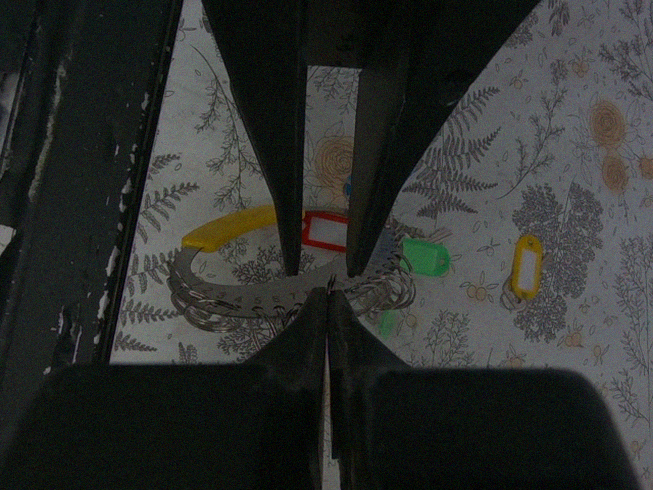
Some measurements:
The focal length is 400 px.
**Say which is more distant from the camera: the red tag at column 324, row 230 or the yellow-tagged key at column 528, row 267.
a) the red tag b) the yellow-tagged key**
b) the yellow-tagged key

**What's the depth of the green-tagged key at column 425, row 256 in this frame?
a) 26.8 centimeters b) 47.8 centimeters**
a) 26.8 centimeters

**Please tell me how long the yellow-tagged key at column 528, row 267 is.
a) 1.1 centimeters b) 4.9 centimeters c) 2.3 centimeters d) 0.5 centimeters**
b) 4.9 centimeters

